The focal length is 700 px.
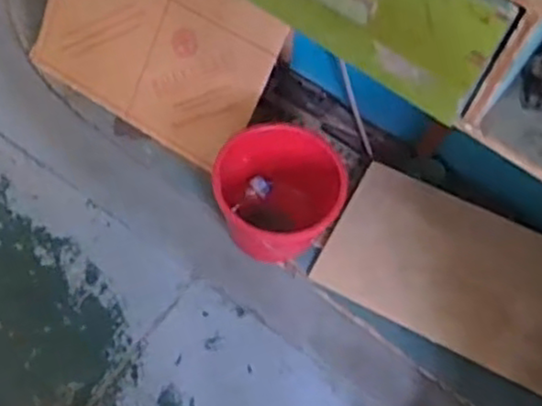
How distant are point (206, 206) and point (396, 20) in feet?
3.03

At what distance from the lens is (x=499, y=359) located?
60.80 inches

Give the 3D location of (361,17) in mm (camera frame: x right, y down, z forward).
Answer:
(106, -219, 859)

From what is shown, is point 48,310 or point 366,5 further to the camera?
point 48,310

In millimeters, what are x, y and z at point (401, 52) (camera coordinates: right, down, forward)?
(153, -179, 867)

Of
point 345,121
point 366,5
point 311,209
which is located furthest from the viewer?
point 345,121

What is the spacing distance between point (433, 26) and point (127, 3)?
3.442 feet

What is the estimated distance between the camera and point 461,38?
2.665 feet

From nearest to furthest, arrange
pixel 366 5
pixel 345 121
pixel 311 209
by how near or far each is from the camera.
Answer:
pixel 366 5
pixel 311 209
pixel 345 121

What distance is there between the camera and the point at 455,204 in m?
1.64

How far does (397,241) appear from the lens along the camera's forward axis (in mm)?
1629

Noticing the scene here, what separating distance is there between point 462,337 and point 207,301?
22.46 inches

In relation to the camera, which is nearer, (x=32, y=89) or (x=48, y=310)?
(x=48, y=310)

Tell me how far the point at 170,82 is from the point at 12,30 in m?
0.55

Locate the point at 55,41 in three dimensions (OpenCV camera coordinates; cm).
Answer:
(-55.7, -41.7, 178.5)

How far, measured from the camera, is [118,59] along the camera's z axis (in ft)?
5.66

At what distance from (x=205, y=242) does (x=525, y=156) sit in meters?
0.92

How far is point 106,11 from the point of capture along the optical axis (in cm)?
170.6

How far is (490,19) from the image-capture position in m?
0.76

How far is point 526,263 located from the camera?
158.3 centimetres

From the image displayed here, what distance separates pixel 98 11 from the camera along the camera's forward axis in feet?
5.62

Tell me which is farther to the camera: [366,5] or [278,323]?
[278,323]

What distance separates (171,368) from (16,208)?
0.56 m
